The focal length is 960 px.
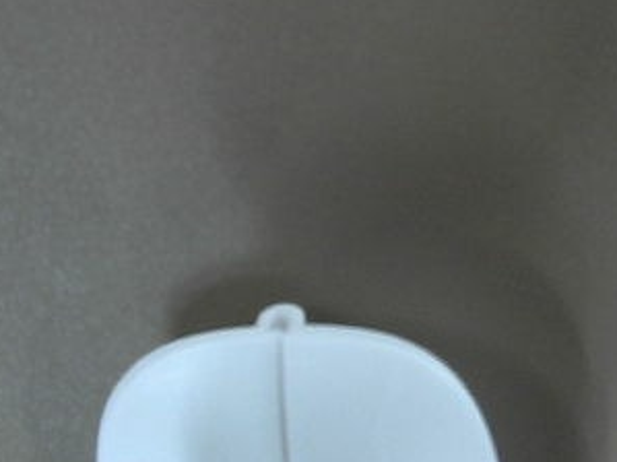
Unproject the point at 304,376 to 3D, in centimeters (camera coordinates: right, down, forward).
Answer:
(0.0, 2.0, 13.1)

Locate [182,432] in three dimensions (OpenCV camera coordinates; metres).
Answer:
(-0.017, 0.028, 0.135)

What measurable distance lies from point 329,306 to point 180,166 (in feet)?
0.100

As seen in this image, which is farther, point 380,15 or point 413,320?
point 413,320

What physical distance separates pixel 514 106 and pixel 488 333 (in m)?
0.037

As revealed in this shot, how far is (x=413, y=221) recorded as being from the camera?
0.134m

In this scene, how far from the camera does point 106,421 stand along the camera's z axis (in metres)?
0.138

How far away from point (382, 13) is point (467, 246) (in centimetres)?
3.6

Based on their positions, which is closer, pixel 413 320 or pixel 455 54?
pixel 455 54

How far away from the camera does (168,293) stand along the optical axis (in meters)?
0.146

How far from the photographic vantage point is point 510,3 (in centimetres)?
11.6

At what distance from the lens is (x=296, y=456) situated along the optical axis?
0.440 ft

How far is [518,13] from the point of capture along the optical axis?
117mm

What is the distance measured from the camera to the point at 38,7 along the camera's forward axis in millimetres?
124

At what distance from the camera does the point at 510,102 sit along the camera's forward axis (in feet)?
0.404

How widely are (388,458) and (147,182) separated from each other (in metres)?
0.051

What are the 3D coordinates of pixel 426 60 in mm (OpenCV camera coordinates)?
(15, -22, 122)

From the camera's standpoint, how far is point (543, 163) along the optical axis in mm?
127

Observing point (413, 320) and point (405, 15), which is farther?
point (413, 320)

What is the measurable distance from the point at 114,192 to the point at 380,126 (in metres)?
0.039

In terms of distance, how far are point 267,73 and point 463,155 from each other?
0.028 m
